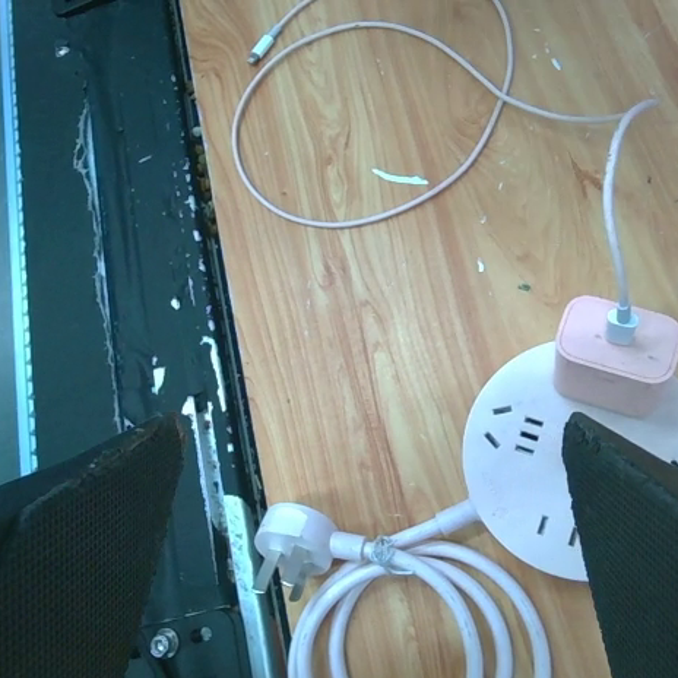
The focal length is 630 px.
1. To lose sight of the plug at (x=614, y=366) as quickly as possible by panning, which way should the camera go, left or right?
left
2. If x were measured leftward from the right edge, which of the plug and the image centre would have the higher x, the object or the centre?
the centre
